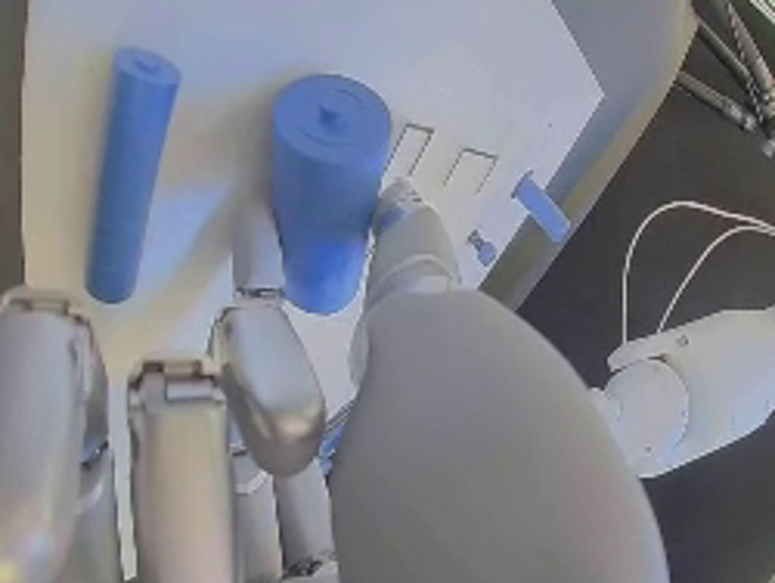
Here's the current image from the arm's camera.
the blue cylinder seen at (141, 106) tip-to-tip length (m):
0.05
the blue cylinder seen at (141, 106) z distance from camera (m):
0.07
